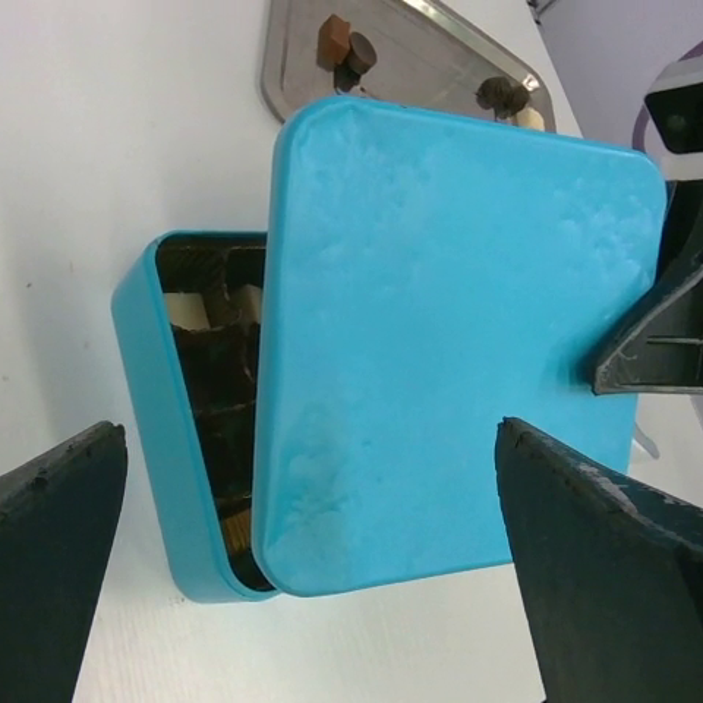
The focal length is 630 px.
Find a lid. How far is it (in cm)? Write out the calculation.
Position in the image: (465, 230)
Opposite edges: (439, 573), (474, 119)
Apparent size = √((474 − 439)² + (573 − 119)²) = 455 px
Real size ≈ 17.7 cm
Depth = focal length × real size / apparent size = 630 × 17.7 / 455 = 24.5 cm
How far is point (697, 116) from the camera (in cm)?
29.6
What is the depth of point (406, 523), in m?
0.248
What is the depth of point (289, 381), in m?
0.220
